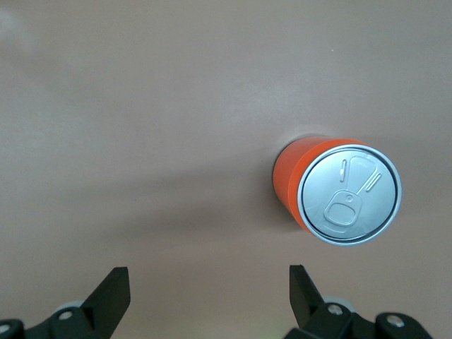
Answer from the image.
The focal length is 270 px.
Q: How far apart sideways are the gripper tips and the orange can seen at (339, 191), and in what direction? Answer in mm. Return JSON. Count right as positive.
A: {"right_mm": 190}
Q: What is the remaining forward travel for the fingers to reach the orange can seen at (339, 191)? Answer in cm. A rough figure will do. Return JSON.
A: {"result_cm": 27}
